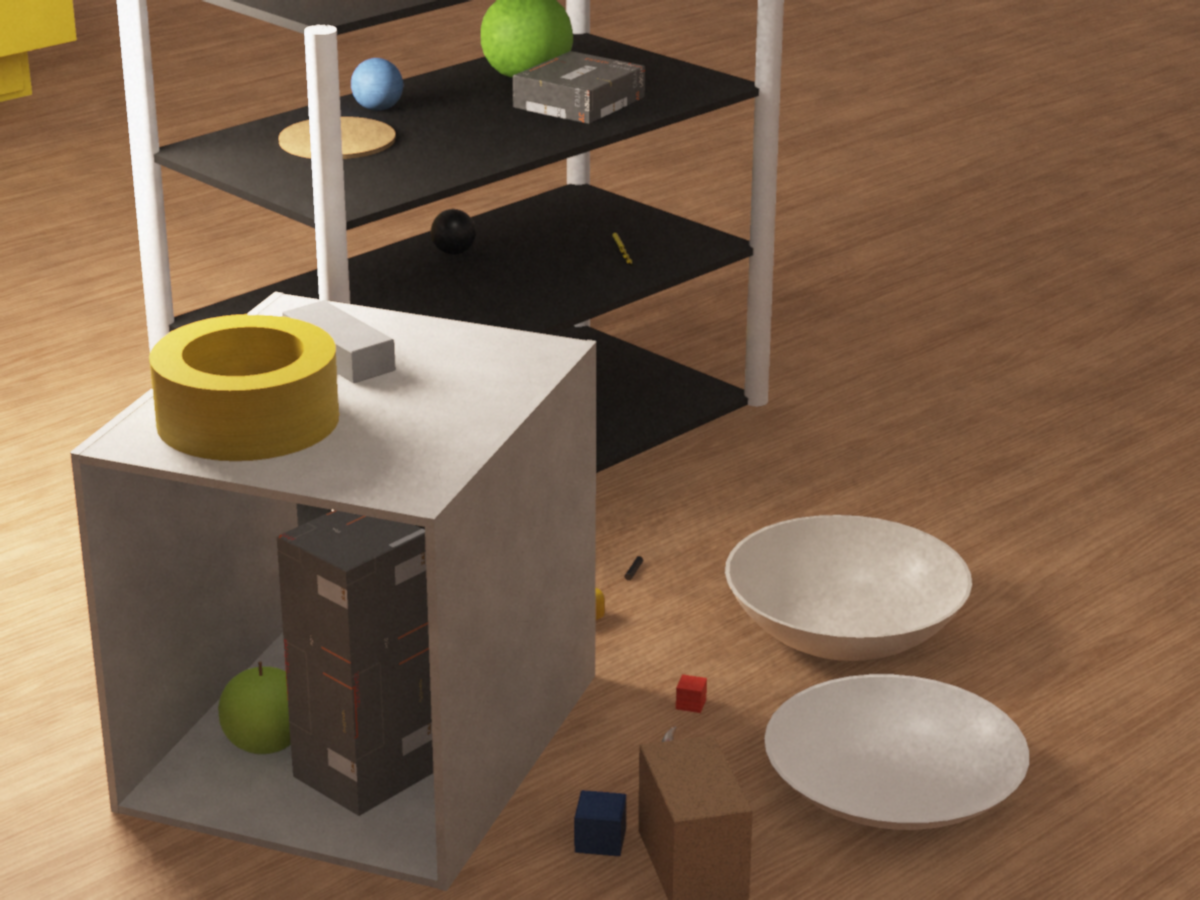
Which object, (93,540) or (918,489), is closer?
(93,540)

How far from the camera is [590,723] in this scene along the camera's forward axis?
5.323 ft

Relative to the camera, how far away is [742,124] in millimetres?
2803

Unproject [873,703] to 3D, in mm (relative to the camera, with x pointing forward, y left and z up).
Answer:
(1614, -193, -179)

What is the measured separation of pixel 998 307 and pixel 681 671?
0.763m

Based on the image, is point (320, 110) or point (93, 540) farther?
point (320, 110)

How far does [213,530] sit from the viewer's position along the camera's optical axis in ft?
5.211

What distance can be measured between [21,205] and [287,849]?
4.150 feet

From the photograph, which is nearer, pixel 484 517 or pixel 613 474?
pixel 484 517

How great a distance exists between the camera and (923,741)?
5.230 ft

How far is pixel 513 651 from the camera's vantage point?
1499 millimetres

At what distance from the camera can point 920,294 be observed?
2325mm

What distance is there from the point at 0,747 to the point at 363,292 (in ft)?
1.723

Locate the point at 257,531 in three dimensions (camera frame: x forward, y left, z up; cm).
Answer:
(165.3, 24.7, -5.9)

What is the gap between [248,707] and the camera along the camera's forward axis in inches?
60.79

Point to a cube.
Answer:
(691, 693)

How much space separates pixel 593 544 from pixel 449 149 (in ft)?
1.236

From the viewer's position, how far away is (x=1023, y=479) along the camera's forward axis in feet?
6.432
